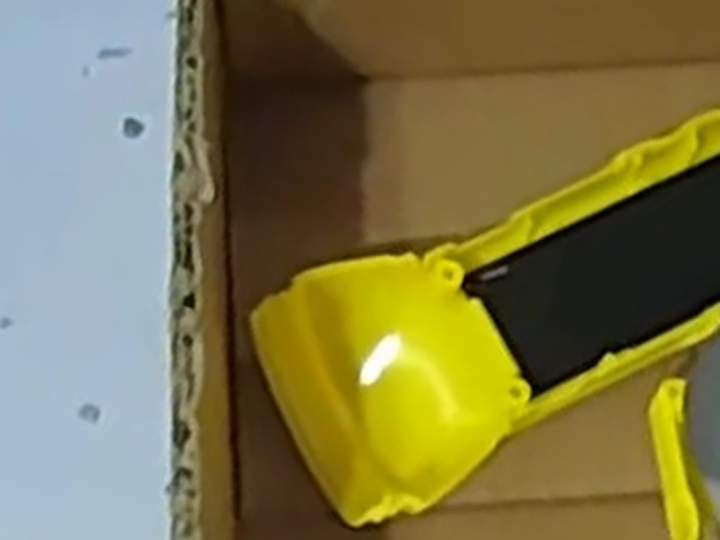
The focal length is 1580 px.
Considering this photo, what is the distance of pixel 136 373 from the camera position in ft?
1.05

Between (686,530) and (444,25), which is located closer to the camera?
(686,530)

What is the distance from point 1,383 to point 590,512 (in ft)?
0.42

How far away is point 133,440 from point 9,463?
25mm

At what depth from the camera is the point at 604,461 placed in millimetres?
343

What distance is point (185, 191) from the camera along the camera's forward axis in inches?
11.19

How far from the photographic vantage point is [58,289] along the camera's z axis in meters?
0.33

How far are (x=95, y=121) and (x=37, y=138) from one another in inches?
0.50

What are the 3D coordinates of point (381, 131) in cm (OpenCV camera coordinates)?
(0.5, -3.2, 36.6)

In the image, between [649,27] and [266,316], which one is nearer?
[266,316]

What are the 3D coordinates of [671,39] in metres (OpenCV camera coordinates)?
(0.072, -0.053, 0.361)

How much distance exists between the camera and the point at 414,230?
355mm

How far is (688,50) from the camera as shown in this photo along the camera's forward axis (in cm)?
36.6

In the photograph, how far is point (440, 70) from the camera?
14.36 inches

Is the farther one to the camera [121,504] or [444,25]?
[444,25]

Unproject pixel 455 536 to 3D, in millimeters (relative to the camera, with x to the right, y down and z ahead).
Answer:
(20, 57, 340)

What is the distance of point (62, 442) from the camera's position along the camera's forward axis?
0.32 metres

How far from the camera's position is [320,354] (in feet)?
1.07

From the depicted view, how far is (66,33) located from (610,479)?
152 millimetres

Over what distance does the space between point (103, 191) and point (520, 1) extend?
98mm
